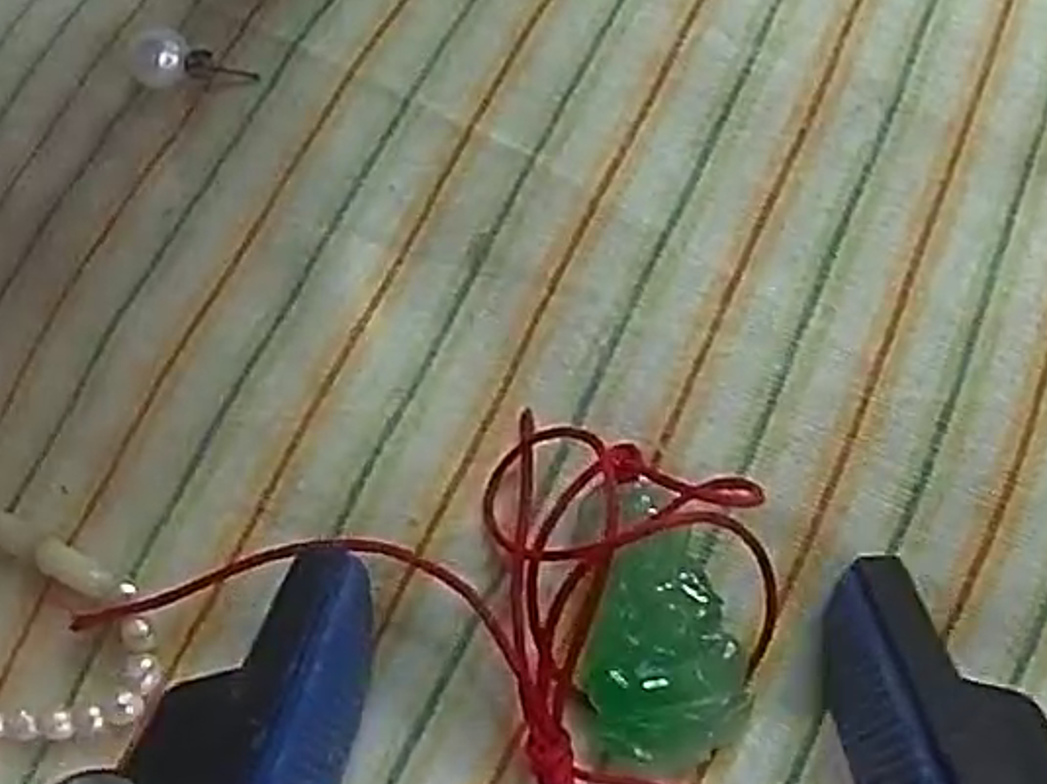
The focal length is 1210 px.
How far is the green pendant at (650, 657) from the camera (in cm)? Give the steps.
Physical size ≈ 1.6 cm
Endpoints: (577, 679), (733, 634)
Size in pixels = √((733 − 577)² + (679 − 634)²) = 162 px
Depth = focal length × physical size ÷ size in pixels = 1210 × 1.6 ÷ 162 = 12.0 cm
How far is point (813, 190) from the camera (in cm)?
14.0
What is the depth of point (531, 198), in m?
0.142
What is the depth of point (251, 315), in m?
0.138
